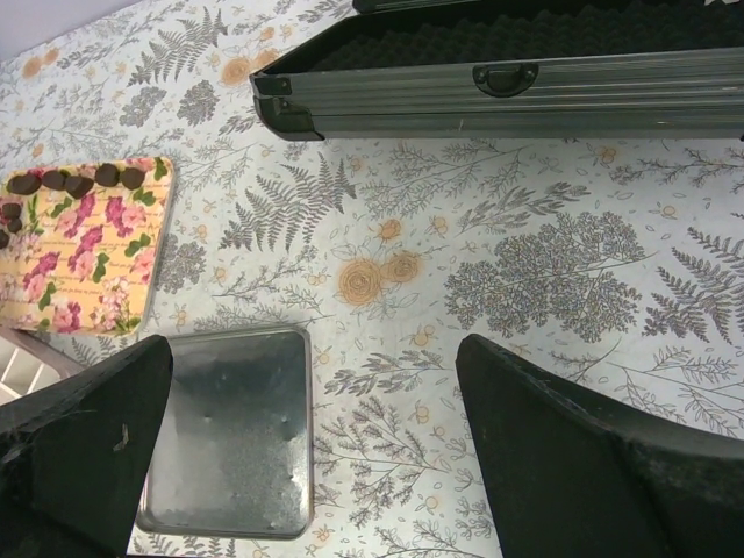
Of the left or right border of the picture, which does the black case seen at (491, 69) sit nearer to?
Right.
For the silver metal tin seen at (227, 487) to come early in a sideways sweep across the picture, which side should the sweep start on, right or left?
Left.
